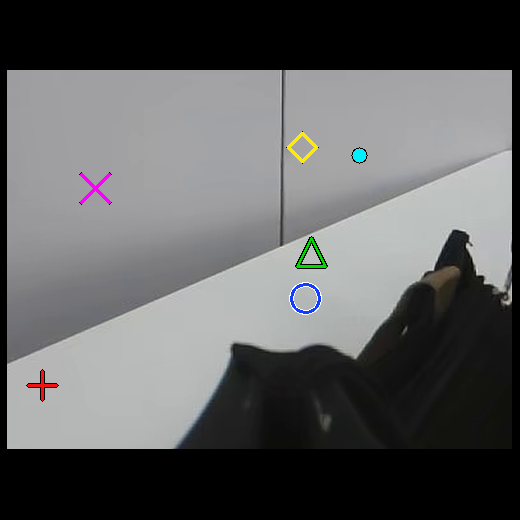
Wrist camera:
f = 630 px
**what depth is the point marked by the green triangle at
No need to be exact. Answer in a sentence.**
Measured from the camera, the point marked by the green triangle is 625 millimetres away.

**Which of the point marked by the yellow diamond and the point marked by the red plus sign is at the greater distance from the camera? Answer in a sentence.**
Seen from the camera, of the point marked by the yellow diamond and the point marked by the red plus sign the further one is the point marked by the yellow diamond.

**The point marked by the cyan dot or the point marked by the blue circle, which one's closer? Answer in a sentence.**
When the point marked by the blue circle and the point marked by the cyan dot are compared by distance to the camera, the closer is the point marked by the blue circle.

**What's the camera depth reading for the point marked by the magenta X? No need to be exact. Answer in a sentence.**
The z-distance from the camera to the point marked by the magenta X is 543 millimetres.

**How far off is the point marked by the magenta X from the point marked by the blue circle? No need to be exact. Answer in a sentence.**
The direct distance between the point marked by the blue circle and the point marked by the magenta X works out to 207 millimetres.

